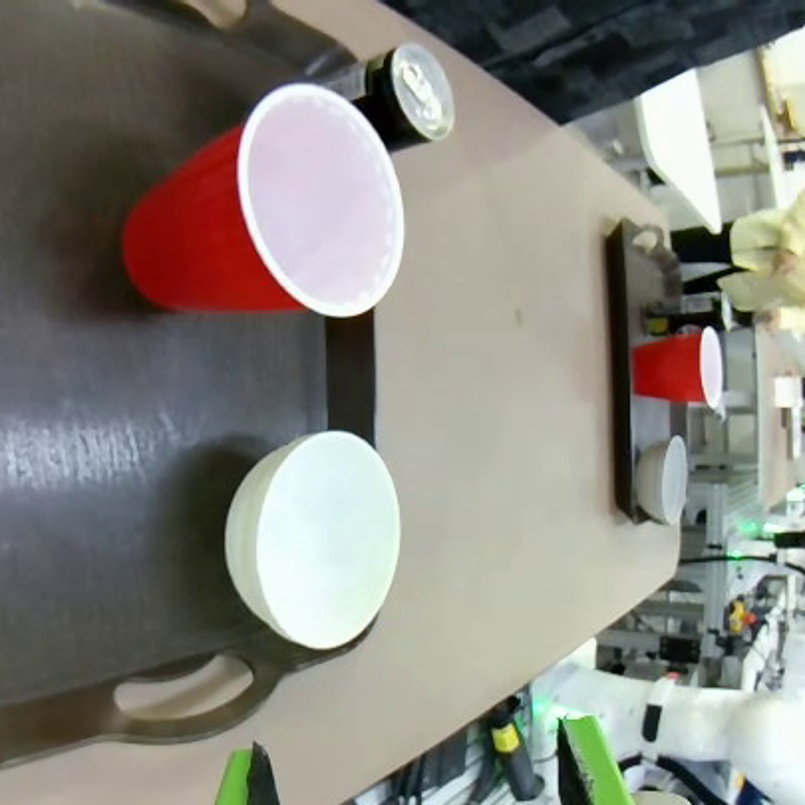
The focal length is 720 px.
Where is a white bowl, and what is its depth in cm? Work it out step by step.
Location: (315, 539)
Endpoints: (313, 434), (313, 648)
Span in pixels = 648 - 434 = 214 px
Actual span: about 11.2 cm
Distance = focal length * actual span / span in pixels = 720 * 11.2 / 214 = 37.7 cm
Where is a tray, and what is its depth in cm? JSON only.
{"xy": [44, 460], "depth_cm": 31.6}
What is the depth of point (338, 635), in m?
0.388
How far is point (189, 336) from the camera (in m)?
0.384
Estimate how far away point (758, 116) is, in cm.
310.2
